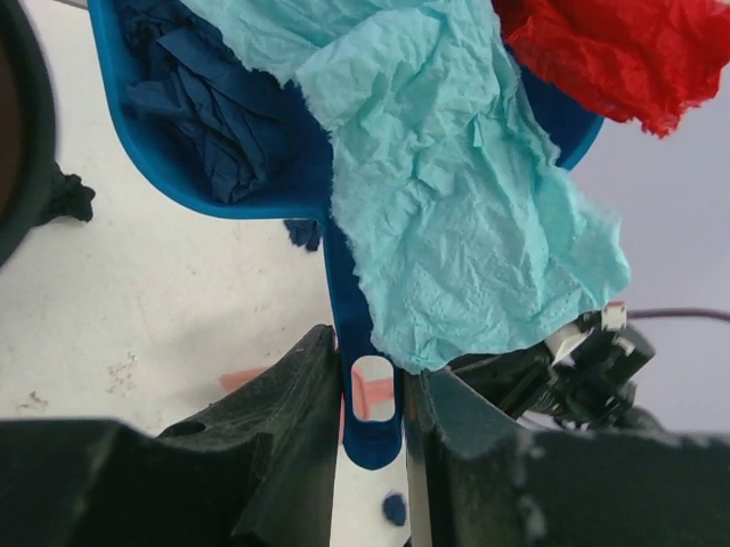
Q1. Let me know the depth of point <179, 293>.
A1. 19.6 inches.

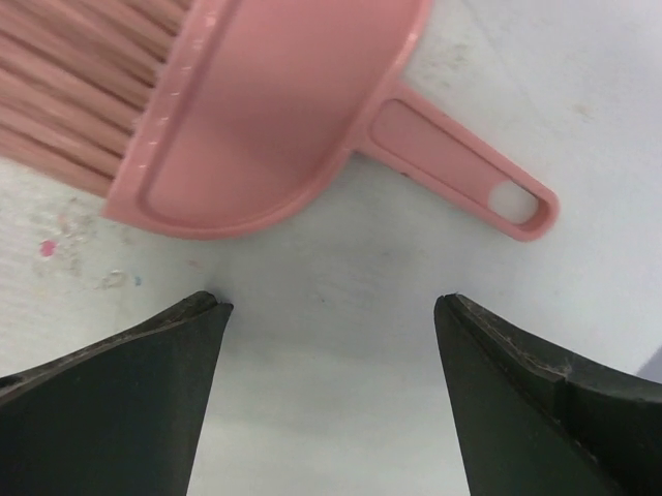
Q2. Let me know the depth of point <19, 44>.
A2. 4.2 inches.

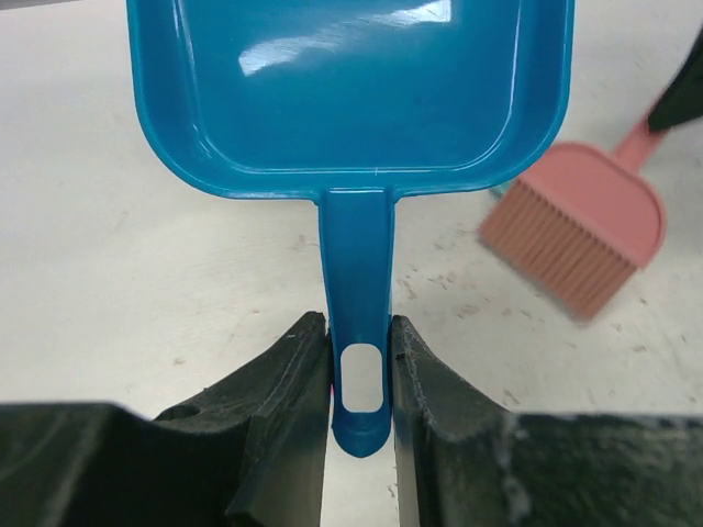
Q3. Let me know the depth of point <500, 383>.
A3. 14.6 inches.

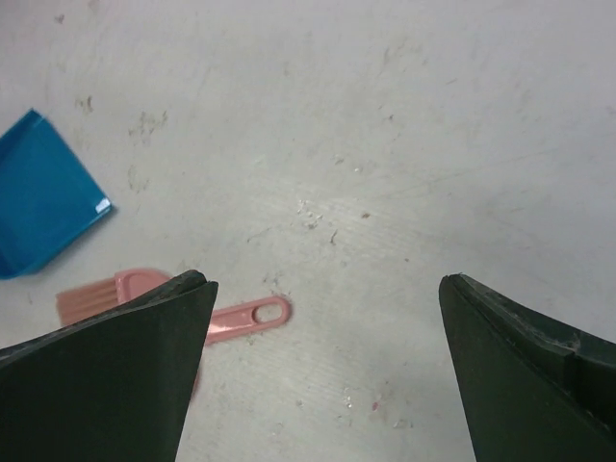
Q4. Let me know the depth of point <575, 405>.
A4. 2.6 inches.

